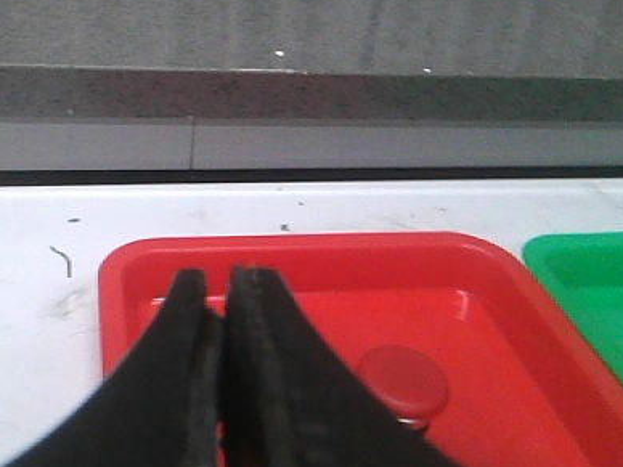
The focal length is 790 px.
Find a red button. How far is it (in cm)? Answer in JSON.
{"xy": [407, 377], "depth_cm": 33.2}
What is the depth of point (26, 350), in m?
0.434
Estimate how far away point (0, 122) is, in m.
0.557
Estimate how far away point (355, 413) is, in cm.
8.0
